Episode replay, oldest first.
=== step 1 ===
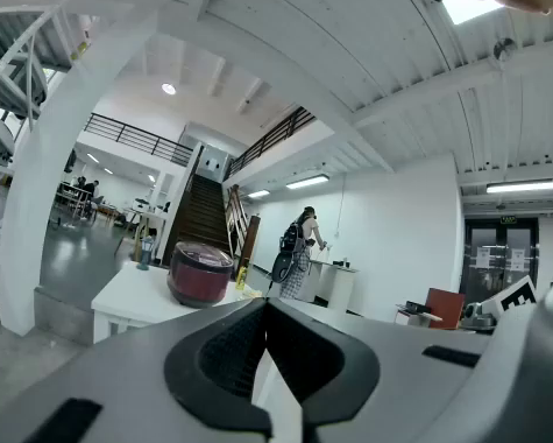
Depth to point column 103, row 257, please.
1.91 metres

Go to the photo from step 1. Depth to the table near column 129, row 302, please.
0.47 metres

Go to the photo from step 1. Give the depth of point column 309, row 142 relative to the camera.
2.49 metres

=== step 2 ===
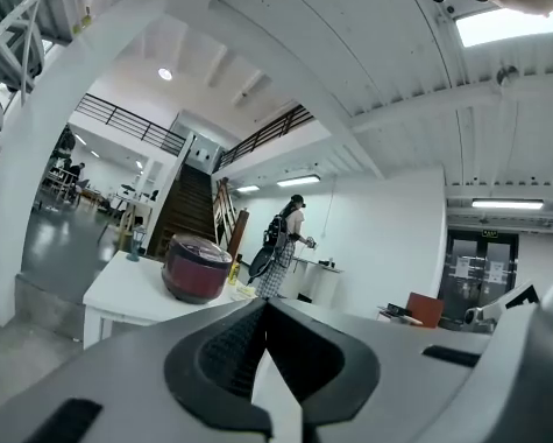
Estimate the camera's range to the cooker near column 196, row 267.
0.56 metres

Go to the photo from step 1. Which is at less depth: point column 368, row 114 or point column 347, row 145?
point column 368, row 114

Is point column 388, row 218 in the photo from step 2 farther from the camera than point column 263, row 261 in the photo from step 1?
no

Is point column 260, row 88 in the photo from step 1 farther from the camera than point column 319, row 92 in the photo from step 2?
yes

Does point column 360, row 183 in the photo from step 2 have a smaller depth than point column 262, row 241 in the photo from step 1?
yes

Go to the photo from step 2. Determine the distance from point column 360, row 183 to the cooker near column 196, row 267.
3.20 metres

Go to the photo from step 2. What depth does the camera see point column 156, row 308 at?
0.48 metres

